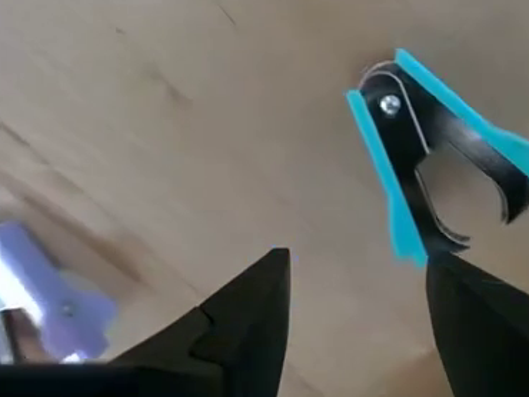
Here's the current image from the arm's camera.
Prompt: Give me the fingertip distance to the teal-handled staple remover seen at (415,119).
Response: 42 mm.

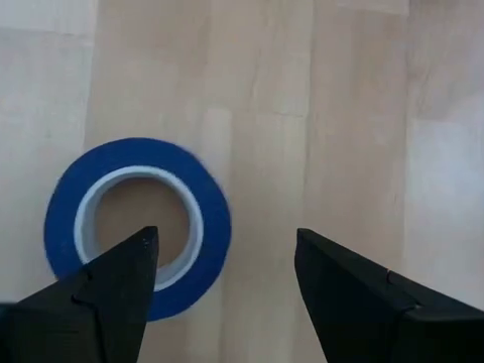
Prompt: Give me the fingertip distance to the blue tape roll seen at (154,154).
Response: 37 mm.

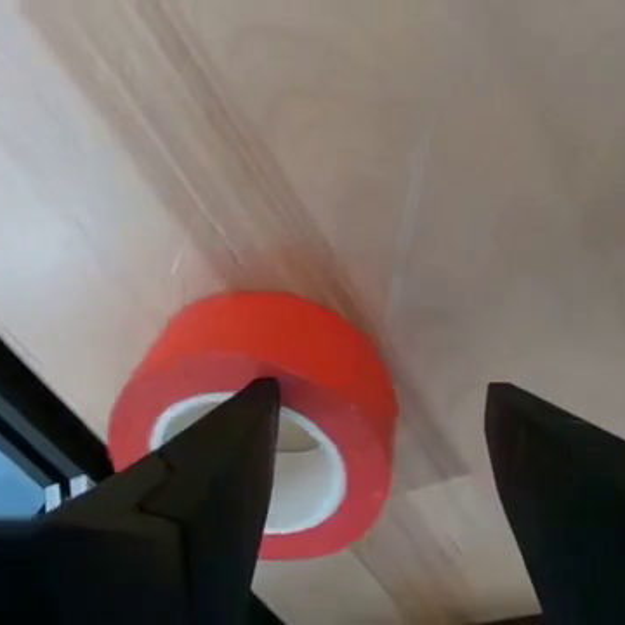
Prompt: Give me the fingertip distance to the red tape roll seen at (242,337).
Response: 31 mm.

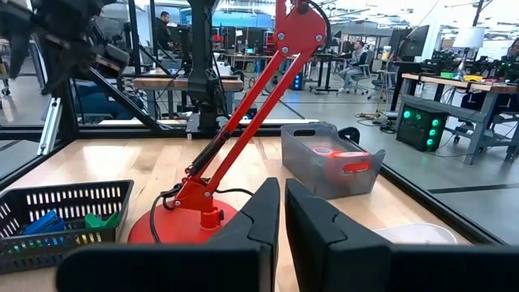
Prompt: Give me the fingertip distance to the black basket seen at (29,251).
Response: 326 mm.

